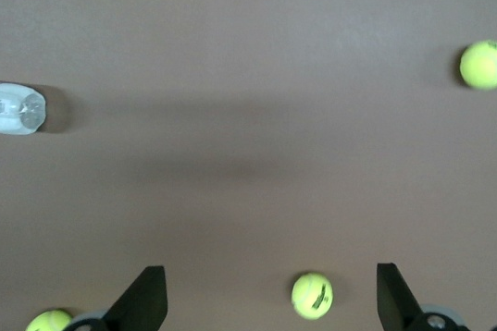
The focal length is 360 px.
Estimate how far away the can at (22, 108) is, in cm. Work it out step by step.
Actual size ≈ 7.2 cm
Edges: (22, 85), (22, 134)
Size in the image = 134 - 85 = 49 px
Distance = focal length * actual size / size in the image = 360 * 7.2 / 49 = 52.9 cm
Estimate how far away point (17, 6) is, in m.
0.53
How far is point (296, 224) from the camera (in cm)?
60.7
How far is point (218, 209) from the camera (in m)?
0.60
